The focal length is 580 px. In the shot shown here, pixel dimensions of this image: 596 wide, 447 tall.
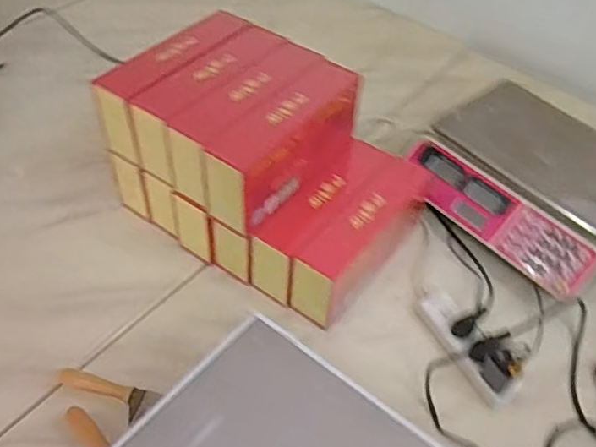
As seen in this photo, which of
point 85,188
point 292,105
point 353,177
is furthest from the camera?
point 85,188

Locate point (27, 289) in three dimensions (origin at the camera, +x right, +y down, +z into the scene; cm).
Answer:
(-41.1, 10.1, 88.8)

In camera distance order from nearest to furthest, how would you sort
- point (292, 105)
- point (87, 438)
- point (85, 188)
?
point (87, 438) < point (292, 105) < point (85, 188)

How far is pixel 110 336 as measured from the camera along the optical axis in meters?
0.803

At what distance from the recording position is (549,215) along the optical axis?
86.5 centimetres

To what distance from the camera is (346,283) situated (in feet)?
2.648

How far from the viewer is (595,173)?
90.1cm

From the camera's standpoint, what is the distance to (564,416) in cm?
74.3

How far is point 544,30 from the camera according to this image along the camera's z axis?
1.335 metres

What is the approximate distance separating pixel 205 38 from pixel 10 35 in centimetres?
53.4

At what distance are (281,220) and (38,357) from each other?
1.237 ft

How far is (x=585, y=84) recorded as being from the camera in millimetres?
1327

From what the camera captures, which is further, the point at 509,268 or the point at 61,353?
the point at 509,268

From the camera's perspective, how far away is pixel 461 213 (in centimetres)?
91.9

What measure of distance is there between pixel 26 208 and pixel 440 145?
700mm

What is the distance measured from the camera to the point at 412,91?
48.29 inches

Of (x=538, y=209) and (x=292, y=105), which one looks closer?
(x=292, y=105)

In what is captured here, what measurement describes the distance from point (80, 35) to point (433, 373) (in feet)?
3.217

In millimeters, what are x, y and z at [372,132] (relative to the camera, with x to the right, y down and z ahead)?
(144, -175, 1124)

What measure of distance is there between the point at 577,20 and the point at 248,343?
1.112 meters

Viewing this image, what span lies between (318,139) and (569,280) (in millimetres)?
427

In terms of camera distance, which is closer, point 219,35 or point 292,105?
point 292,105

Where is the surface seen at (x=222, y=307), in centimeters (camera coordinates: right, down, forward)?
(-11.0, 12.4, 84.6)
